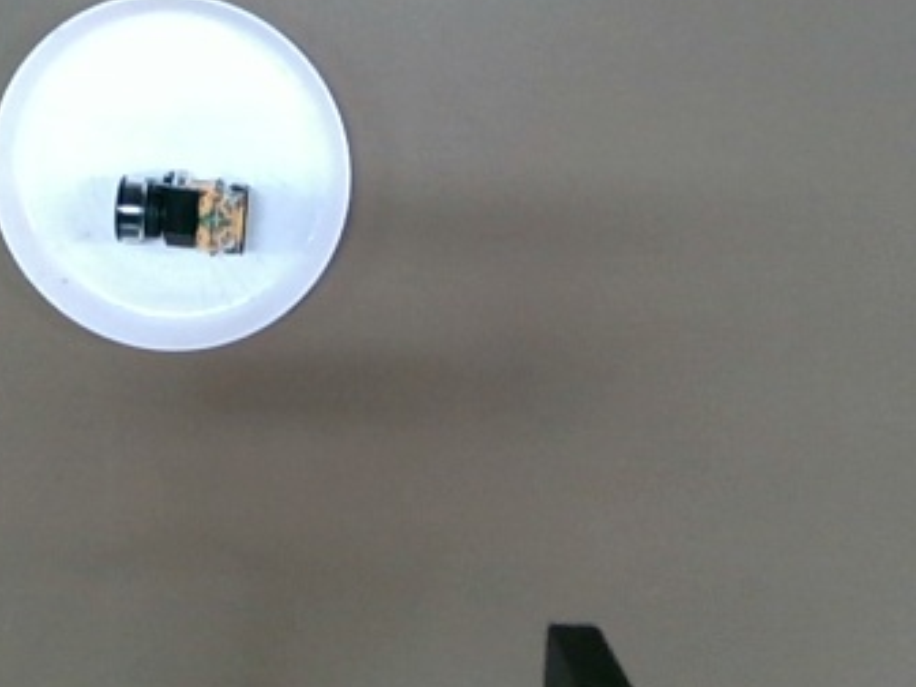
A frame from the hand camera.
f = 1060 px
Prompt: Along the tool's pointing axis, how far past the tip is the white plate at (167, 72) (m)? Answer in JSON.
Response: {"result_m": 0.397}

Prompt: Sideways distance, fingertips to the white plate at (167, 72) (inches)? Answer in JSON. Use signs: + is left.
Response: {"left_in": 2.4}

